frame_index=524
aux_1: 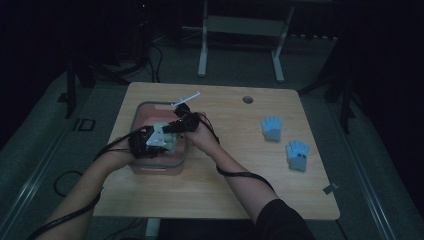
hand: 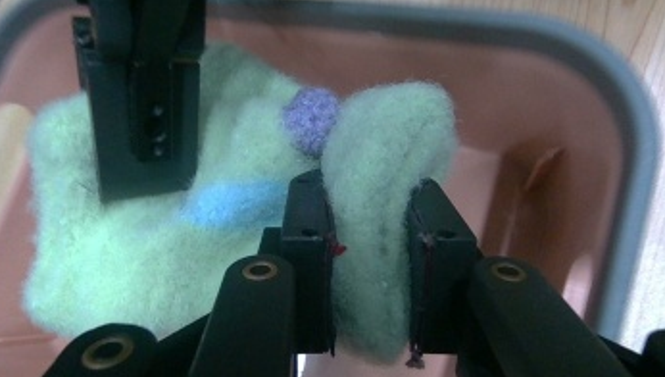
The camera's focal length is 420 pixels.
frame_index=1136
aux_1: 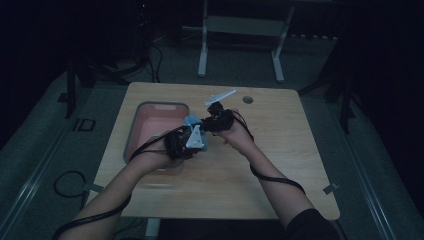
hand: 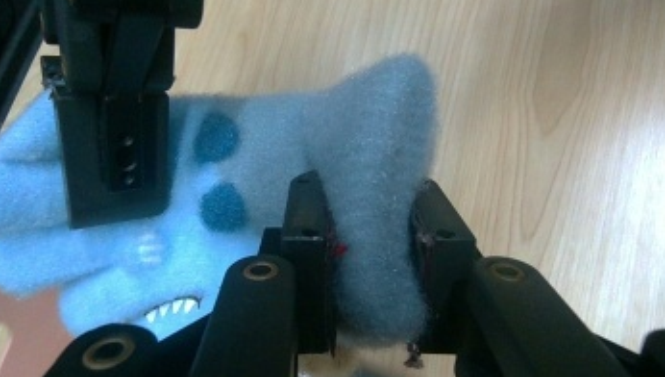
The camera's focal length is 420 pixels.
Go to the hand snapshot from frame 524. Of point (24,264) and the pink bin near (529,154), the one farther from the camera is point (24,264).
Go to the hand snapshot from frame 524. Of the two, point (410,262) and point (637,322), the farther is point (637,322).
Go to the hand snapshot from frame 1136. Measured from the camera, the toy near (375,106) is 8.9 cm away.
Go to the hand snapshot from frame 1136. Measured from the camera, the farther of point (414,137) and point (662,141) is point (662,141).
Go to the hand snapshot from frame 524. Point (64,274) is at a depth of 8.7 cm.
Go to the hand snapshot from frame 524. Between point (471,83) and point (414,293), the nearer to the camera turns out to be point (414,293).
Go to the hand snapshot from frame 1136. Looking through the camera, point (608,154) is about 21.4 cm away.
